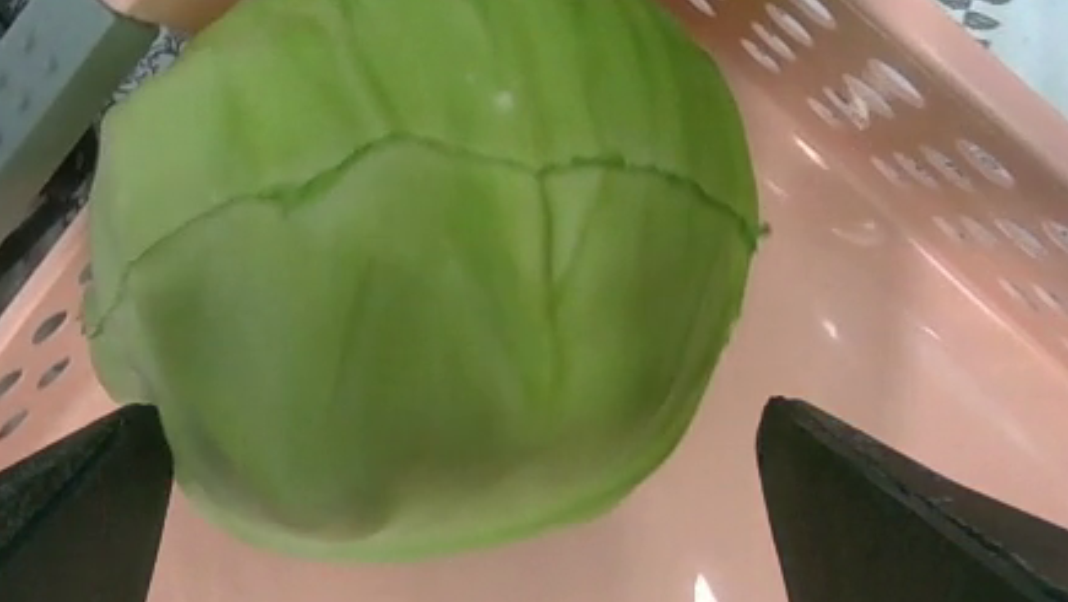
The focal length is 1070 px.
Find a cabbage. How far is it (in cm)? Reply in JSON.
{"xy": [425, 227], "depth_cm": 11.7}
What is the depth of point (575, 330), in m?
0.123
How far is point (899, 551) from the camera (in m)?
0.101
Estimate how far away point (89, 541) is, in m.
0.118
